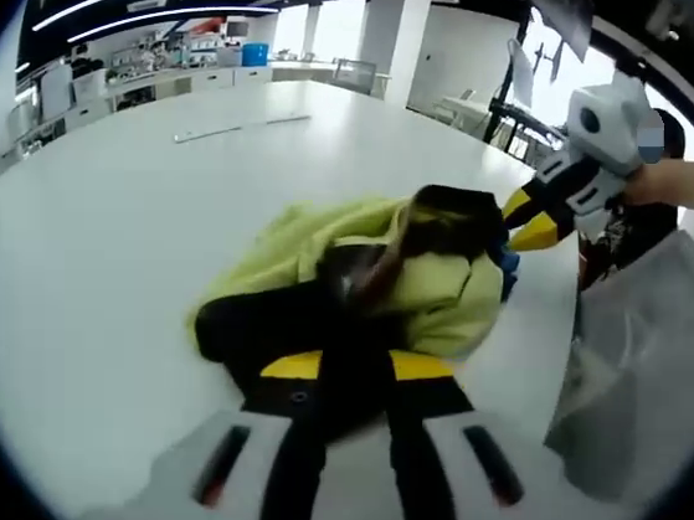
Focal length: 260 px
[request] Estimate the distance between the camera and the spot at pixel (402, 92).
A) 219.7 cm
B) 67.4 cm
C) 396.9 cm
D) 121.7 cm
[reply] C
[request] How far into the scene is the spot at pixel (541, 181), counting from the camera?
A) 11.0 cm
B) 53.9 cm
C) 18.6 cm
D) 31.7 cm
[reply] C
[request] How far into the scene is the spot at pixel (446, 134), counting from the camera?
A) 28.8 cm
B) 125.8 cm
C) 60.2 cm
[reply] C
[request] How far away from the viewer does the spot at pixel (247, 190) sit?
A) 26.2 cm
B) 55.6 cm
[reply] A
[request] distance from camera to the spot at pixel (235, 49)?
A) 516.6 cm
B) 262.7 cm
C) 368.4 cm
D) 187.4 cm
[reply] D
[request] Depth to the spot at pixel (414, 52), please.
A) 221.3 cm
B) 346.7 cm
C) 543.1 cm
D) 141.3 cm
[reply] B
